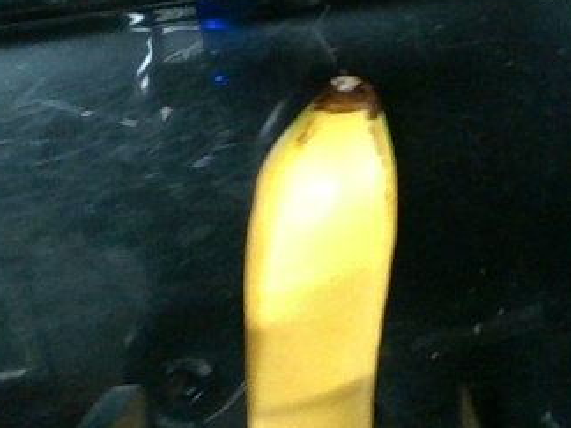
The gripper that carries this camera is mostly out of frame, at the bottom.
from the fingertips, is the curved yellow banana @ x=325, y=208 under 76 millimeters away Yes.
